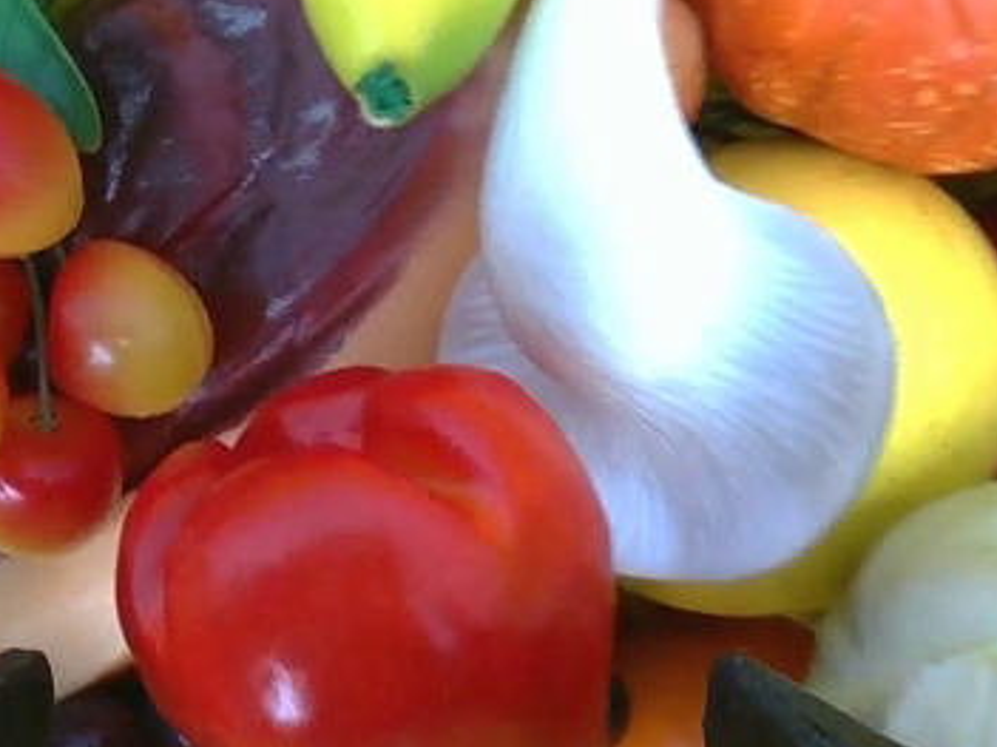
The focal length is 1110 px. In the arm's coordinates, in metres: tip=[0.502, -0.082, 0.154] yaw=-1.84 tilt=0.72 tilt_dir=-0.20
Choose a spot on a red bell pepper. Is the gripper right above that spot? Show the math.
Red bell pepper: at (367, 595)
Going straight down, the gripper lands at: (372, 683)
Error right in the image ~ 0.002 m
Error up in the image ~ 0.018 m
Image right, in the arm's axes = (cos(yaw), sin(yaw)) = (cos(-1.84), sin(-1.84)) = (-0.266, -0.964)
Image up, in the arm's axes = (-sin(yaw), cos(yaw)) = (0.964, -0.266)
Move = error right * image right + error up * image up = 0.002 * (-0.266, -0.964) + 0.018 * (0.964, -0.266) = (0.017, -0.007) m
New position = tip + move = (0.502, -0.082) + (0.017, -0.007) = (0.519, -0.089) m
Distance to move = sqrt(0.017**2 + (-0.007)**2) = 0.018 m
Lined up (within 0.02 m)? 0.018 < 0.02, so yes
